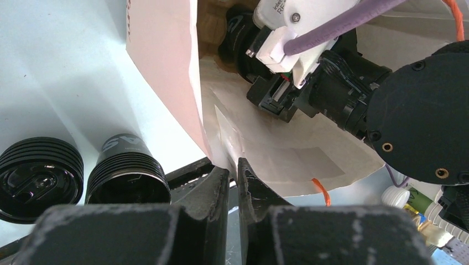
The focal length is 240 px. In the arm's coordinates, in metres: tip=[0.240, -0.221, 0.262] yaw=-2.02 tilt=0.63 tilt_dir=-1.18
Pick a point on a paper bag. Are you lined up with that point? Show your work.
Paper bag: at (297, 151)
Going straight down, the gripper lands at: (160, 83)
Error right in the picture ≈ 0.085 m
Error up in the picture ≈ -0.031 m
Picture right, in the arm's axes = (cos(yaw), sin(yaw)) = (cos(-2.02), sin(-2.02)) = (-0.434, -0.901)
Picture up, in the arm's axes = (-sin(yaw), cos(yaw)) = (0.901, -0.434)
Move = error right * picture right + error up * picture up = 0.085 * (-0.434, -0.901) + (-0.031) * (0.901, -0.434) = (-0.065, -0.063) m
Target = tip + move = (0.240, -0.221) + (-0.065, -0.063) = (0.175, -0.284) m
Distance to move = sqrt((-0.065)^2 + (-0.063)^2) = 0.091 m
Lined up (within 0.02 m)? 0.091 >= 0.02, so no
